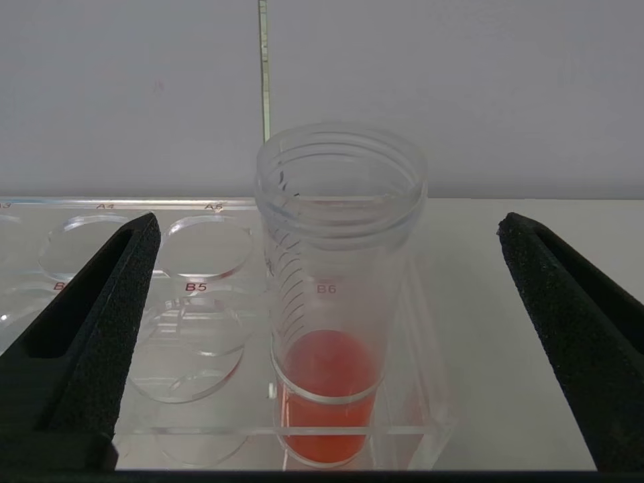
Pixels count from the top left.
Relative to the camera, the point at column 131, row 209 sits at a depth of 264 millimeters.
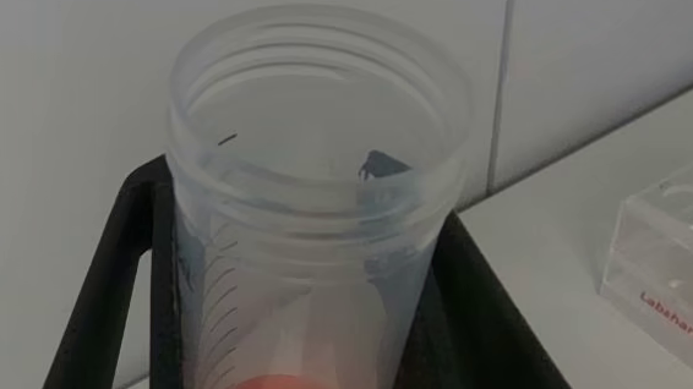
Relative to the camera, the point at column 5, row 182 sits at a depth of 328 millimeters.
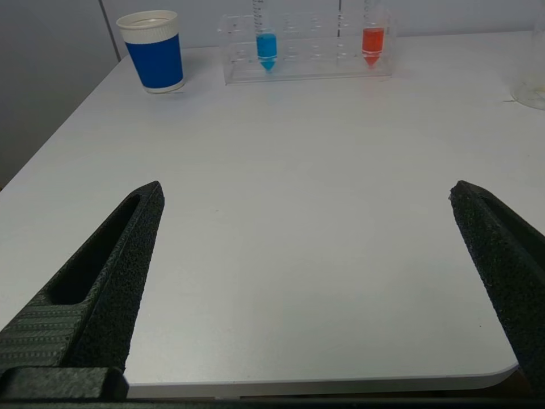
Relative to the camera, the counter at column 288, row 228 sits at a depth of 301 millimeters.
